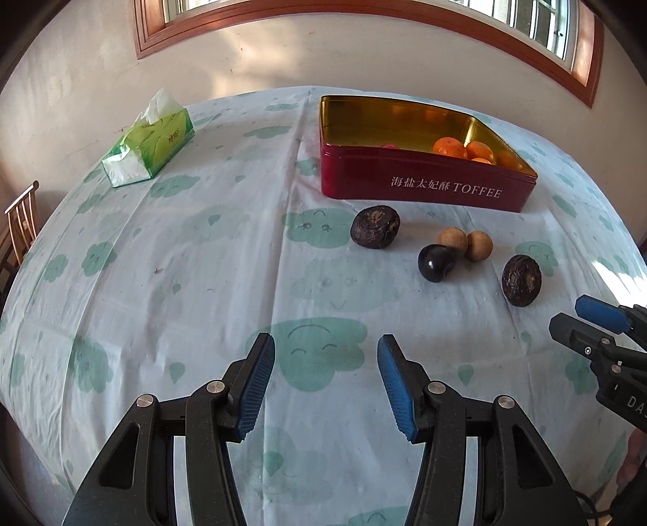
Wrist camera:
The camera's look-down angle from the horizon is 53°.
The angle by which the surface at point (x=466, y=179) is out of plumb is 1°.
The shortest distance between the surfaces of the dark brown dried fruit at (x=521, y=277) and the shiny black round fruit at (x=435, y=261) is 1.5 inches.
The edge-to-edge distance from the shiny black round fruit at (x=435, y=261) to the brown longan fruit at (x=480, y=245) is 0.8 inches.
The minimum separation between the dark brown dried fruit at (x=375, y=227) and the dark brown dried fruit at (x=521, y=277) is 3.3 inches.
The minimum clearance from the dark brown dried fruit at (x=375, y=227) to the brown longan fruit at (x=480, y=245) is 2.2 inches.
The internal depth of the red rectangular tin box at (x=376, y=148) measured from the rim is 1.9 inches.
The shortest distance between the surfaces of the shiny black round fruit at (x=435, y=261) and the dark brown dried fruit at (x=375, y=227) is 0.8 inches.
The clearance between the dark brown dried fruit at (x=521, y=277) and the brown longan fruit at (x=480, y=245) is 0.7 inches.
